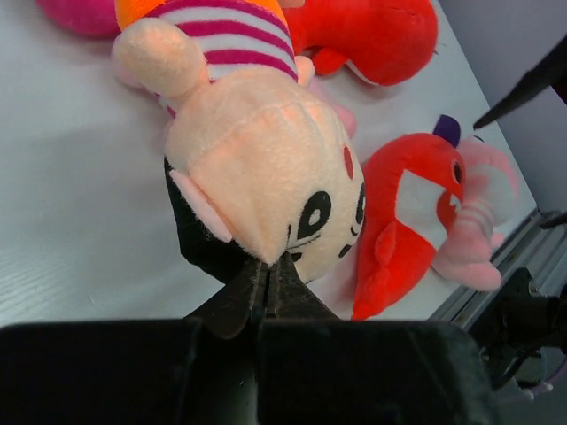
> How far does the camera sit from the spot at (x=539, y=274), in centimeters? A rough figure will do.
Looks like 56 centimeters.
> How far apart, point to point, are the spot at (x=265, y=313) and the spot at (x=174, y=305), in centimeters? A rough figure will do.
About 21 centimeters apart.
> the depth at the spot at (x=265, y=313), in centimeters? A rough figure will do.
About 8 centimeters.
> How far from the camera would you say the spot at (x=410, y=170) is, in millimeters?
Close to 315 millimeters.
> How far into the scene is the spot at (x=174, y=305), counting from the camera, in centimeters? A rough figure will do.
Maybe 26 centimeters.
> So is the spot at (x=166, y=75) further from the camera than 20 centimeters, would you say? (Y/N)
N
